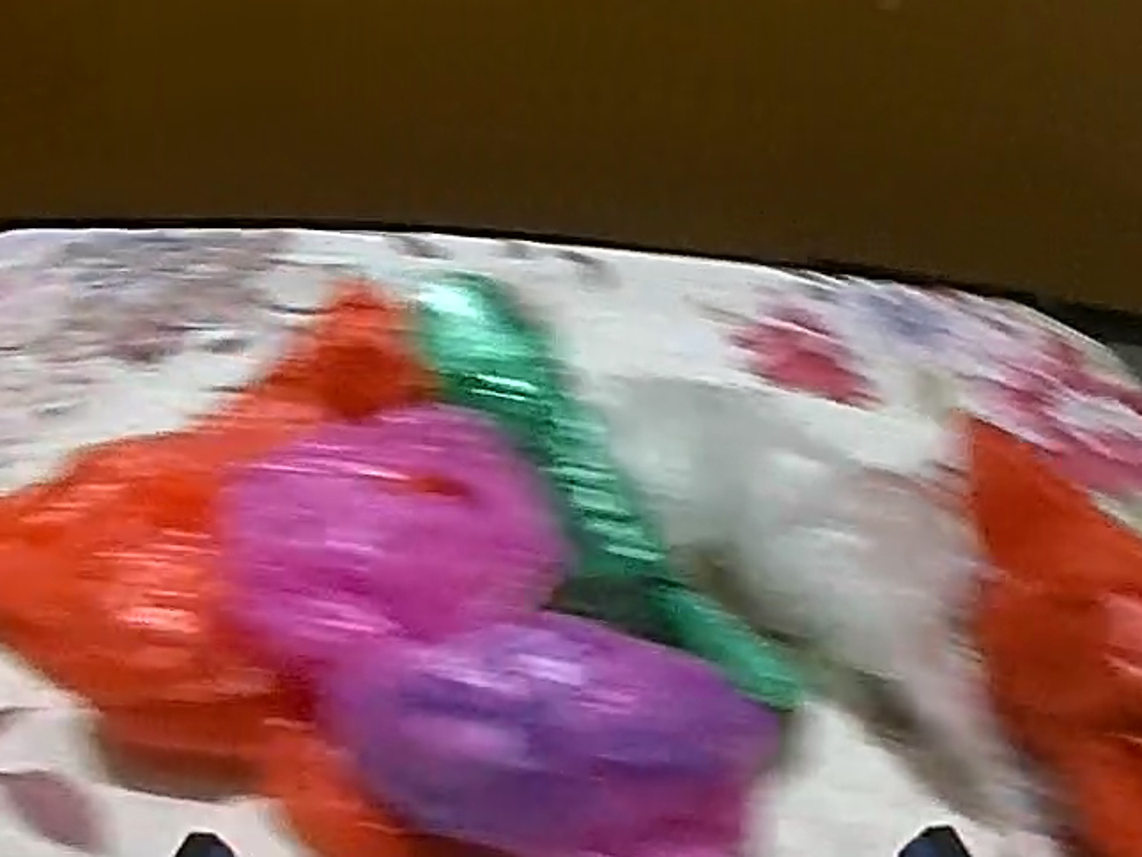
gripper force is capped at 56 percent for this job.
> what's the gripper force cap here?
56 percent
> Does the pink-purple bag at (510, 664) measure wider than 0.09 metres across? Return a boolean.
false
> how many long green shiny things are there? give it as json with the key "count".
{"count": 1}
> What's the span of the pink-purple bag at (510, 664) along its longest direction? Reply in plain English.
Tip to tip, the pink-purple bag at (510, 664) measures about 0.078 metres.
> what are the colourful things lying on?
they're on a pale surface with a printed pattern.
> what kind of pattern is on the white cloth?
it has blurry pink, purple and grey patches that look like a floral print.
